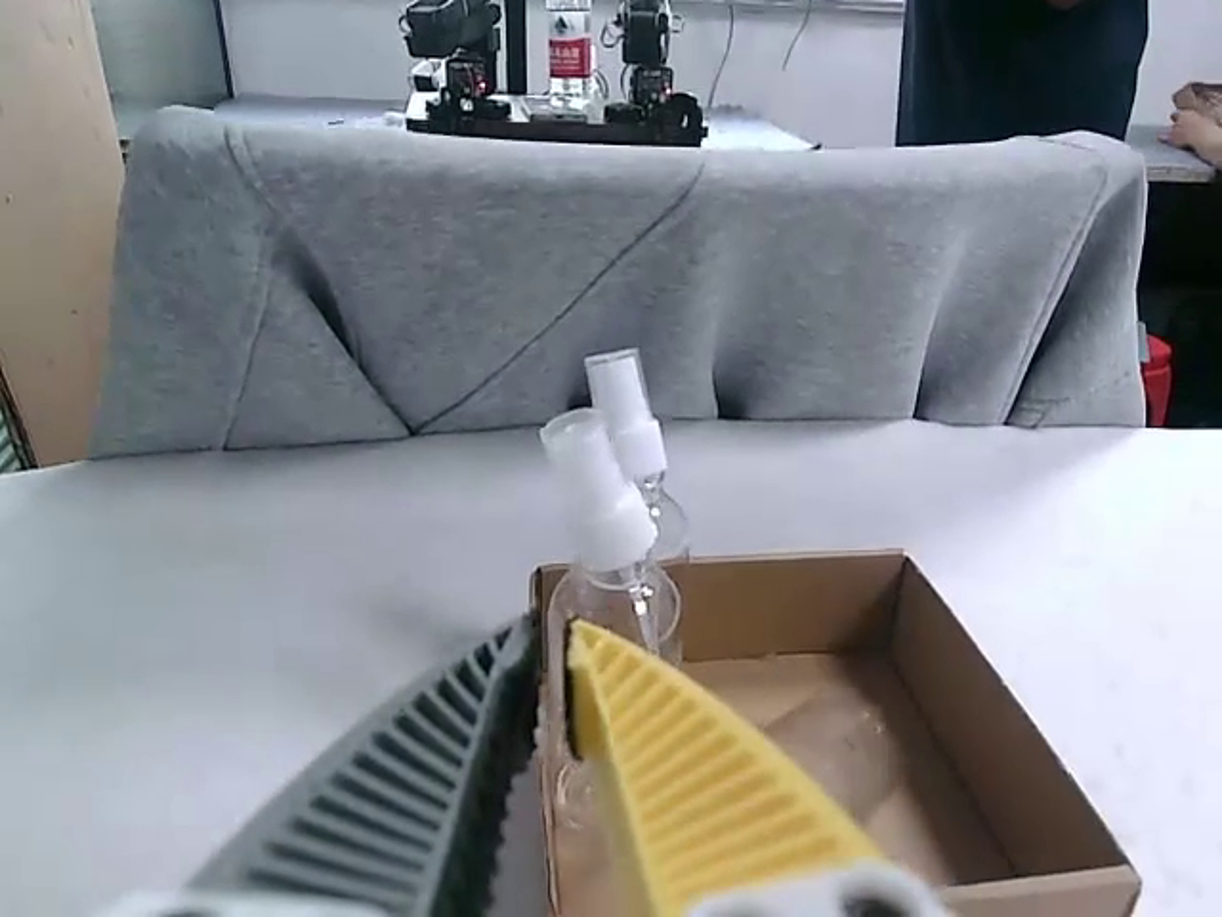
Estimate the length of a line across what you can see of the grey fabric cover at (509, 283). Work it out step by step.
Actual size ~ 49.5 cm
Edges: (113, 283), (1135, 283)
Apparent size = 1135 - 113 = 1022 px
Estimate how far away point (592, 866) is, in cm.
27.9
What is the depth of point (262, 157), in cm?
32.0
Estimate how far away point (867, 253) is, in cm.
40.6
